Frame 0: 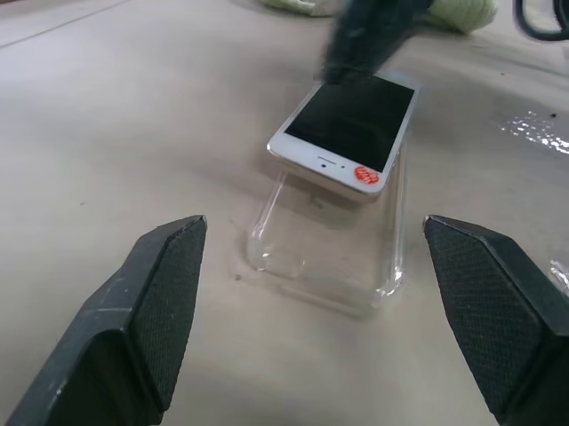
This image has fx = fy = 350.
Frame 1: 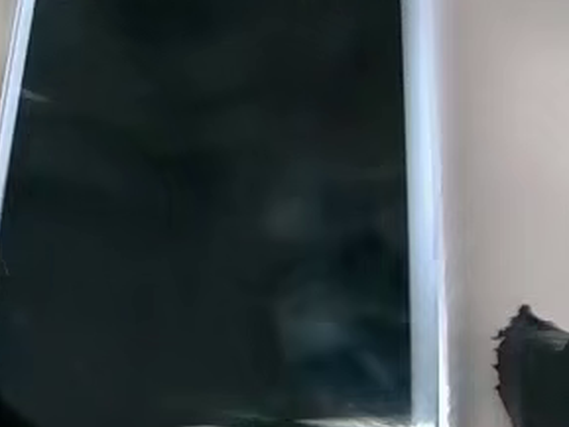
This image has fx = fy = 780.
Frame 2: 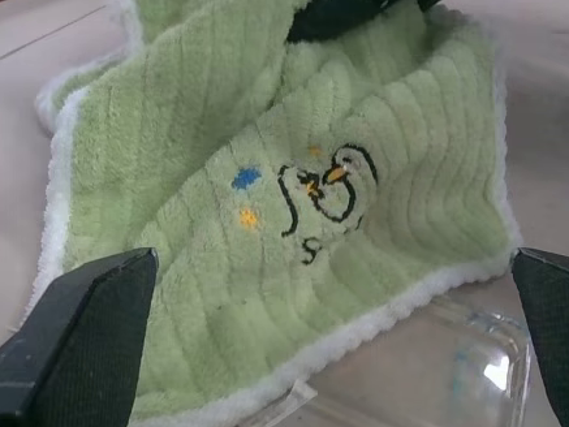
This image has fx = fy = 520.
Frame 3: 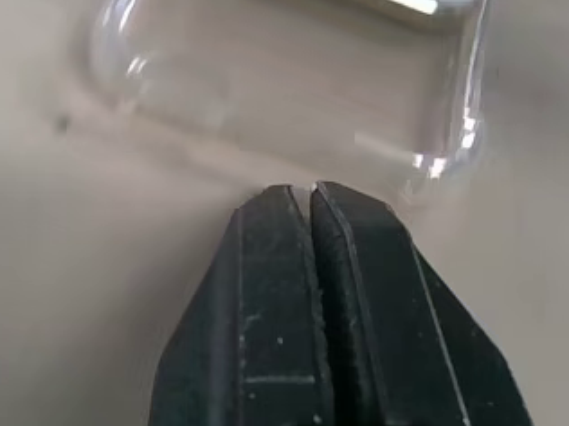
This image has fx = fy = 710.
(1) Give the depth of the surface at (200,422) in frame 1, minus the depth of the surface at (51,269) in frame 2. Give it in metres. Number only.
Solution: -0.079
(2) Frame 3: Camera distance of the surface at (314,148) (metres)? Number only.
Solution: 0.109
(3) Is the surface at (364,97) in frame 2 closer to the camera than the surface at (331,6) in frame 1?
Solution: nope
